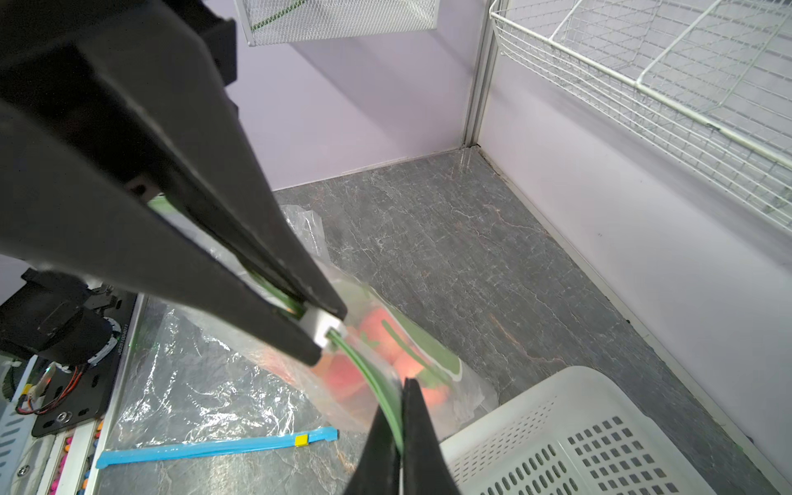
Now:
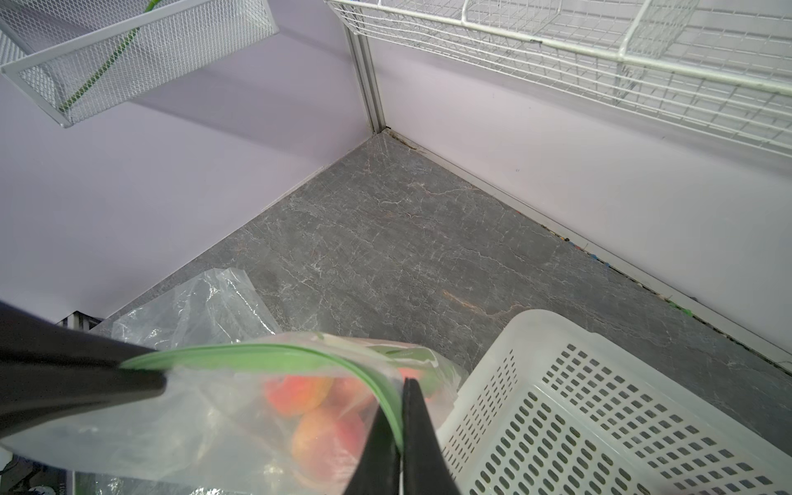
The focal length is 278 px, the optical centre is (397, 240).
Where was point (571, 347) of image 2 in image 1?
[617, 420]
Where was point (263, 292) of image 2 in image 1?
[327, 244]
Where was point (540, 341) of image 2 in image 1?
[585, 400]
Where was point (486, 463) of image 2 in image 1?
[489, 488]
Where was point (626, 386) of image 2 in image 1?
[665, 483]
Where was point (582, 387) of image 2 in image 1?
[611, 464]
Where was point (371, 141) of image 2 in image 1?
[459, 152]
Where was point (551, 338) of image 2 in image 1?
[599, 403]
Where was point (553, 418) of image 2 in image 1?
[566, 480]
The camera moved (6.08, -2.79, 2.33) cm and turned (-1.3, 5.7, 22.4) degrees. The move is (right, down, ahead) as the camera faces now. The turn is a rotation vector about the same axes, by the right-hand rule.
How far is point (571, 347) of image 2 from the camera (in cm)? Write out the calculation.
In image 1: (617, 420)
Lens distortion: small, but non-square pixels can throw off triangulation
Depth ≈ 27.1 cm
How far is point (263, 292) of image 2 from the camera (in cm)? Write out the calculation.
In image 1: (327, 244)
Lens distortion: small
With the camera's turn undone = (327, 244) rotated by (1.3, -5.7, -22.4) degrees = (303, 270)
Shift in x = 303 − 263 = 40 px
Pixels from centre = 303 − 397 = -94 px
Depth = (focal length × move right − pixels from centre × move ahead) / shift = (278 × 6.08 − (-94) × 2.33) / 40 = (1690.24 − (-219.02)) / 40 = 1909.26 / 40 = 47.7 cm
